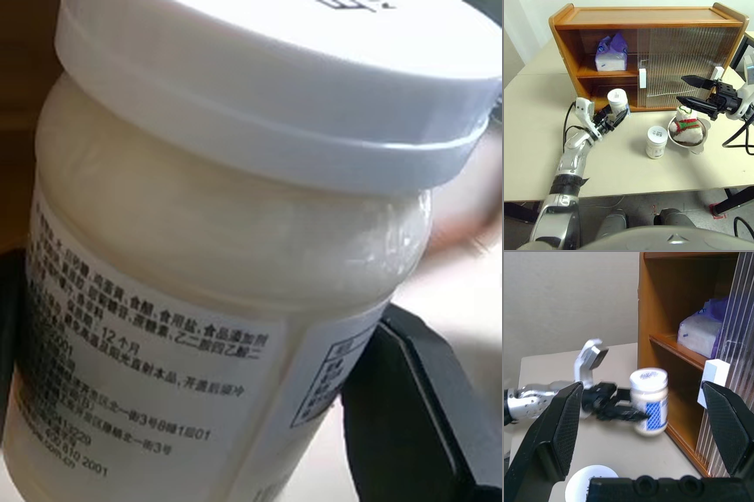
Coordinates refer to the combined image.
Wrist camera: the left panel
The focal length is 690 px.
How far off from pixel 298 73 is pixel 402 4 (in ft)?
0.10

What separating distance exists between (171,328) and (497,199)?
377mm

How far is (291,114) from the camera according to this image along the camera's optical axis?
2.49 inches

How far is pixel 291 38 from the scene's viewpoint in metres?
0.06

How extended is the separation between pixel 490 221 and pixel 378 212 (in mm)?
373

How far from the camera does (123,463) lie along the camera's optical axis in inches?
3.54

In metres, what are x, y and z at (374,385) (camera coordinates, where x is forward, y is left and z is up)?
(0.099, -0.016, -0.019)

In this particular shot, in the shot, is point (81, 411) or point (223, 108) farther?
point (81, 411)

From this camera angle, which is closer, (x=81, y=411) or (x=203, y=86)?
(x=203, y=86)

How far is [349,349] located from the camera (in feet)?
0.29

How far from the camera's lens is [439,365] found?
9.1 cm

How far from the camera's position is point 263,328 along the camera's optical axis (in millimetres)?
77

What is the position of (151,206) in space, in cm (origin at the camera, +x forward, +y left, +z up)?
(7.1, 1.0, 0.5)

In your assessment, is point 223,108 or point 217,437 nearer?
point 223,108

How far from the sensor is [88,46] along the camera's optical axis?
0.224ft

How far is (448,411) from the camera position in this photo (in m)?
0.08

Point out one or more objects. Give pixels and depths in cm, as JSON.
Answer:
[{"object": "bottle", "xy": [253, 251], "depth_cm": 7.2}]
